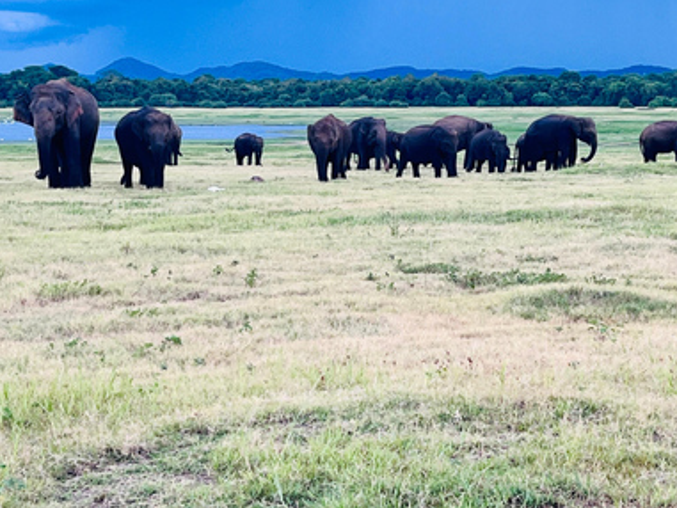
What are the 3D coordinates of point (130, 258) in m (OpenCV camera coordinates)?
(-2.86, 0.06, 13.91)

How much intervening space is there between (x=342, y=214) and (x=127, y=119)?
907 cm

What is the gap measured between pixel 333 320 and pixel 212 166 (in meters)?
31.3

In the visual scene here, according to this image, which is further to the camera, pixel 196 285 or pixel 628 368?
pixel 196 285

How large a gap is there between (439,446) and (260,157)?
38326 mm

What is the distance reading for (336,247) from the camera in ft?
48.9

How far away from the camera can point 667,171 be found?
32434mm

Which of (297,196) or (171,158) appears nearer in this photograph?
(297,196)

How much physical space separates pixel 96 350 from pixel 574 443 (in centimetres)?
439

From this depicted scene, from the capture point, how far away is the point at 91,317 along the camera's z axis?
9880 millimetres

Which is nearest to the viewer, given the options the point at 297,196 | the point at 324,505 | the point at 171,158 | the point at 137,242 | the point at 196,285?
the point at 324,505

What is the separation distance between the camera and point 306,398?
6629 millimetres

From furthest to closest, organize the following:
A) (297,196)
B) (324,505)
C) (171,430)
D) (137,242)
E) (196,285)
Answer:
1. (297,196)
2. (137,242)
3. (196,285)
4. (171,430)
5. (324,505)

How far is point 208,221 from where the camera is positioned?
720 inches

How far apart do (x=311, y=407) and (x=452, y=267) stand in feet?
22.2

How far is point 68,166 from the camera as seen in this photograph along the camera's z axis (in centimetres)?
2608

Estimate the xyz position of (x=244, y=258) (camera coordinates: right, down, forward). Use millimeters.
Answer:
(-1292, 58, 13873)

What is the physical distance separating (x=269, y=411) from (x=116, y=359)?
83.0 inches

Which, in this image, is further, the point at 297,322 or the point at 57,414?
the point at 297,322

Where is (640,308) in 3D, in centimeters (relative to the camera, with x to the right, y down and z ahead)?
(309, 55, 1029)

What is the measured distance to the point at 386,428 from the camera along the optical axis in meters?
6.02

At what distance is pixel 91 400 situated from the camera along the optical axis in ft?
21.7

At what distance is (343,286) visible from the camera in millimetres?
11556
